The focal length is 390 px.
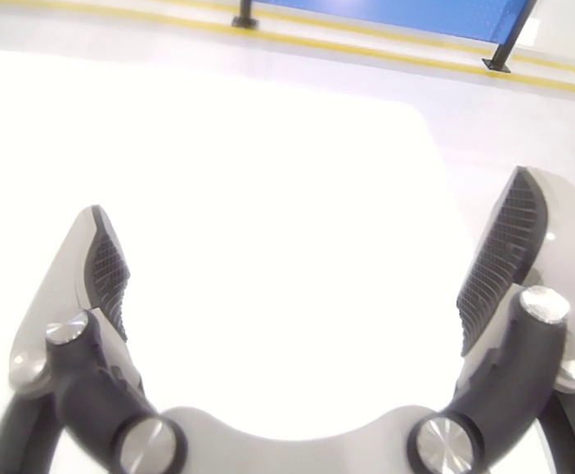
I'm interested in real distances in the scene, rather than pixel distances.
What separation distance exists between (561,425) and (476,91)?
7.211 feet

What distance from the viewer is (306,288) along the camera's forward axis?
33.0 cm

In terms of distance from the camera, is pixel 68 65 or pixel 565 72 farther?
pixel 565 72

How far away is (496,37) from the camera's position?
6.587 ft

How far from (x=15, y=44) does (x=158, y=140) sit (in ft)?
5.727

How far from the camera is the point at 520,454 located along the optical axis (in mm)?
264

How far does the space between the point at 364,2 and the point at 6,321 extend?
2.164m

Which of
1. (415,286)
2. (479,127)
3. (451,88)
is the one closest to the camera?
(415,286)

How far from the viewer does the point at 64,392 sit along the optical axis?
0.076 meters

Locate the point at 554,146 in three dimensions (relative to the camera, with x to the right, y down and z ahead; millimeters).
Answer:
(1217, -403, 1679)

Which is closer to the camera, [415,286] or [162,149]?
[415,286]

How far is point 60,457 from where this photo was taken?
241 mm

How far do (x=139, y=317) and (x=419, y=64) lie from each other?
6.958 feet

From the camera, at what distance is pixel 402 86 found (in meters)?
1.846

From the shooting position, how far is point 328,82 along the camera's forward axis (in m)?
1.774

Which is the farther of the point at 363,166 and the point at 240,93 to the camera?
the point at 240,93

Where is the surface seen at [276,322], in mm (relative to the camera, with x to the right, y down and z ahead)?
(-9, 64, 308)

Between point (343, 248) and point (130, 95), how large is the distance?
32.1 cm

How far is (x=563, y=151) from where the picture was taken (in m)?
1.663

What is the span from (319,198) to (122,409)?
33.4 centimetres

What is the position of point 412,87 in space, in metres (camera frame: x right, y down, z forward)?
(0.616, -0.736, 1.851)

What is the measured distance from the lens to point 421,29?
201.0cm

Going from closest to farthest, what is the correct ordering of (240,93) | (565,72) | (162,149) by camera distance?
(162,149)
(240,93)
(565,72)
